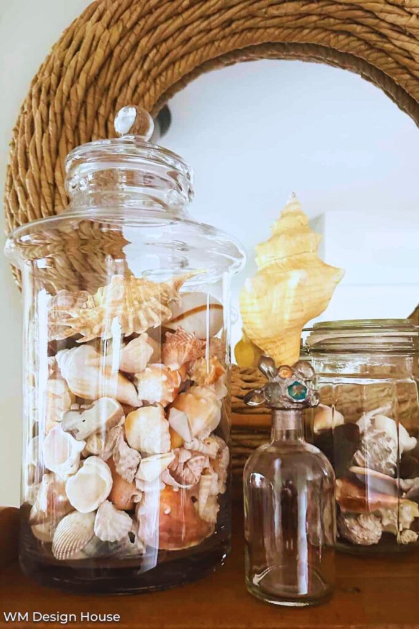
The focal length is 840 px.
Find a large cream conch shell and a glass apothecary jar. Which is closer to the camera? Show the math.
Large cream conch shell: pixel (286, 287), depth ≈ 74.1 cm
Glass apothecary jar: pixel (127, 375), depth ≈ 59.8 cm
Comparison: 59.8 < 74.1
Closer to the camera: glass apothecary jar
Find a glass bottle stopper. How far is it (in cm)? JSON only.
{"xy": [285, 386], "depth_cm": 59.9}
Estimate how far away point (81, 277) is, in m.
0.629
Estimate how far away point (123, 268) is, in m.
0.623
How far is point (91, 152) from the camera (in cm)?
66.0
